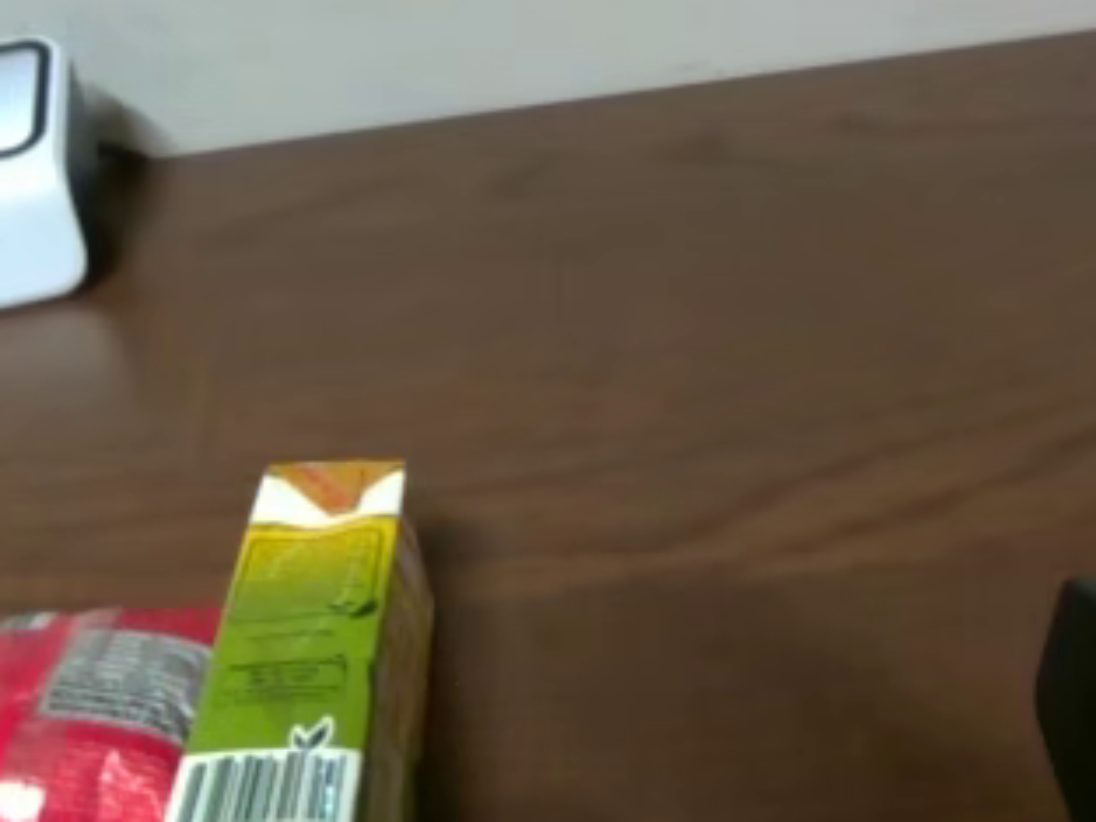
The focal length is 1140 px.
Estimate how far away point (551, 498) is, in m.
0.354
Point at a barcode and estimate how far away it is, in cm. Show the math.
Location: (260, 795)
Endpoints: (180, 795), (355, 795)
Apparent span = 355 − 180 = 175 px
Physical span ≈ 3.4 cm
Distance from the camera = focal length × physical span / apparent span = 1140 × 3.4 / 175 = 22.1 cm
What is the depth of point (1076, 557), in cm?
30.3
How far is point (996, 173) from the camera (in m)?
0.481
